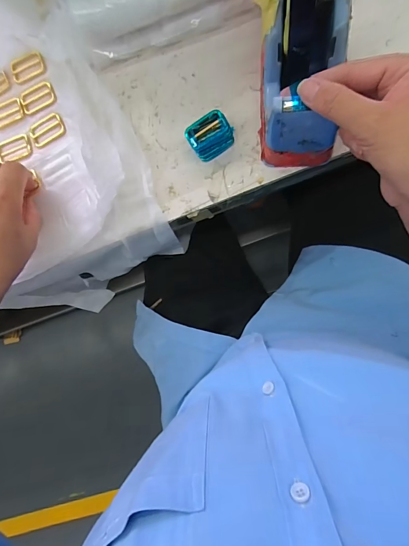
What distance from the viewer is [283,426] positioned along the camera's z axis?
23.4 centimetres

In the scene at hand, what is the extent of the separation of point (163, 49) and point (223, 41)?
0.233 ft

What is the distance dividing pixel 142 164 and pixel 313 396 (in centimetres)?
28.9

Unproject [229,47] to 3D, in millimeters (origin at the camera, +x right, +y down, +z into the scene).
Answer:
(29, -259, 372)

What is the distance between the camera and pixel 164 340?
1.544 feet

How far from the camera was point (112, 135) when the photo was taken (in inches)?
14.50

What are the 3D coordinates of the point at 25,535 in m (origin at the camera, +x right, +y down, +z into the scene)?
(-0.342, 0.501, 0.619)

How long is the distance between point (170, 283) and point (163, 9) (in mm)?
338

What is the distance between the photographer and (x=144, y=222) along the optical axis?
37.2 centimetres

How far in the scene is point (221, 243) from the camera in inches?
20.79

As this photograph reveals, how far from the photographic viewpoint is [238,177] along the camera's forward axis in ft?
1.19

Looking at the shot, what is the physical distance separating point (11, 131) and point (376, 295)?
509 millimetres

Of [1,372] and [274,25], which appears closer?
[274,25]

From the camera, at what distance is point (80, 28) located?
1.094ft

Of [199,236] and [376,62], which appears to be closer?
[376,62]

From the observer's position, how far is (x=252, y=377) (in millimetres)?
287

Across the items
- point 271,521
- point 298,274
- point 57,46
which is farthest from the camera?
point 298,274

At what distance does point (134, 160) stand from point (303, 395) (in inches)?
11.54

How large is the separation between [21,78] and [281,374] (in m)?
0.47

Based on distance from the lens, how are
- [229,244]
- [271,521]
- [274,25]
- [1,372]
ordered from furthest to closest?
[1,372] → [229,244] → [274,25] → [271,521]

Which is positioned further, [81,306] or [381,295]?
[81,306]

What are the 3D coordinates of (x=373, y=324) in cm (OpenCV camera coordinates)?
(20.4, 6.3, 39.1)

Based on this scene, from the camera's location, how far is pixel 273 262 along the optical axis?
0.84 meters
